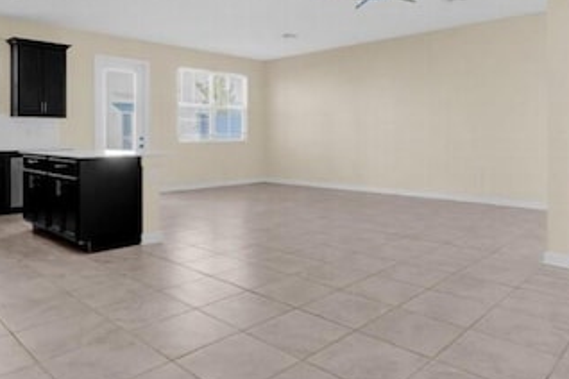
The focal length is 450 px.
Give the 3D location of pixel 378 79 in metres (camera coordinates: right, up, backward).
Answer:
(1.75, 2.08, -8.15)

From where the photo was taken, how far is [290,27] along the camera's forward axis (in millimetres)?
6971

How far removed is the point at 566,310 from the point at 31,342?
3.10 meters

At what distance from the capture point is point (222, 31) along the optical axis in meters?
7.22

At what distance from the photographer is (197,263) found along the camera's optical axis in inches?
152

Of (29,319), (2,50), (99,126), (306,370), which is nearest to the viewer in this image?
(306,370)

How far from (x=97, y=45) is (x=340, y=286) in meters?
6.23

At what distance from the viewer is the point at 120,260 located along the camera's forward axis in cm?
394

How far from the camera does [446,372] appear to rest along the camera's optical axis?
216 centimetres

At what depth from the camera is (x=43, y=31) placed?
21.9ft

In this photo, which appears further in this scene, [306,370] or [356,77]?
[356,77]

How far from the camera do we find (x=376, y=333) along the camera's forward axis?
2.56 m

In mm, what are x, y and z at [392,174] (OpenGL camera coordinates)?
(1980, 322, -8207)

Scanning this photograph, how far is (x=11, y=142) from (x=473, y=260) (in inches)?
247

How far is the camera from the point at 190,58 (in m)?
8.63

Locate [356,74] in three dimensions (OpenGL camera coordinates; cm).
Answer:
(141, 227, -847)

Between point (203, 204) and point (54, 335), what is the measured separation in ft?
15.2

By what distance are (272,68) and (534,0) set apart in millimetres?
5581

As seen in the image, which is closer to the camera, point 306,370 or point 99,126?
point 306,370

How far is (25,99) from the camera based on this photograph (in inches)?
249

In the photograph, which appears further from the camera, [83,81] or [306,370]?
[83,81]

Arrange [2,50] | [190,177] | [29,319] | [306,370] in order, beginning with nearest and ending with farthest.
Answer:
1. [306,370]
2. [29,319]
3. [2,50]
4. [190,177]

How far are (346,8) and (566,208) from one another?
12.3 feet
